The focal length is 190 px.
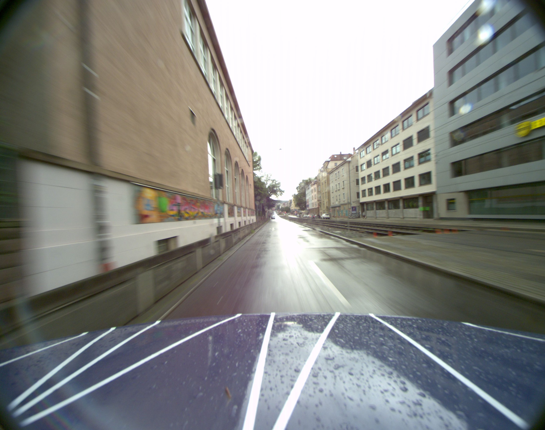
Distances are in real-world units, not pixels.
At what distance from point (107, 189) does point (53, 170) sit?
126 centimetres

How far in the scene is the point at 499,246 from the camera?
6585 millimetres

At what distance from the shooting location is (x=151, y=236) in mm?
6285

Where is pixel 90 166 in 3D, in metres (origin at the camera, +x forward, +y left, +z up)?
(4.29, 4.11, 1.14)

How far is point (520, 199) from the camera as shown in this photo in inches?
1411

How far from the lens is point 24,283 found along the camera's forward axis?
312cm

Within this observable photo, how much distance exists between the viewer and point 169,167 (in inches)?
307

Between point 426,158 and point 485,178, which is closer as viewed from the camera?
point 485,178

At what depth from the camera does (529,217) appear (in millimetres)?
15666

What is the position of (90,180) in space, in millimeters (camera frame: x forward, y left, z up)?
(4292, 4104, 824)

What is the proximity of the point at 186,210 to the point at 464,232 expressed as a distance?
47.4 ft

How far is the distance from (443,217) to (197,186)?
93.0 feet

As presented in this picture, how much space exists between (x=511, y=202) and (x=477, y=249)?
50183mm

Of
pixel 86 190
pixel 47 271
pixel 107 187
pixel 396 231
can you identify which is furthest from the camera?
pixel 396 231

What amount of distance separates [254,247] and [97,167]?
6971 millimetres

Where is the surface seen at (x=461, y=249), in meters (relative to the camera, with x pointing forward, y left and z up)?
(6.32, -6.20, -1.07)

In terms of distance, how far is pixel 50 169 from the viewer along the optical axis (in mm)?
3529

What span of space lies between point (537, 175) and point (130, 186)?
23.2 m

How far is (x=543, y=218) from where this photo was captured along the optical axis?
1482 cm

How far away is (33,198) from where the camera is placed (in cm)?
334

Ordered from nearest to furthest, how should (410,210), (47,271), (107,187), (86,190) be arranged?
1. (47,271)
2. (86,190)
3. (107,187)
4. (410,210)

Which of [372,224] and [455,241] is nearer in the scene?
[455,241]

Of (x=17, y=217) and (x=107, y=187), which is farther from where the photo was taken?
(x=107, y=187)
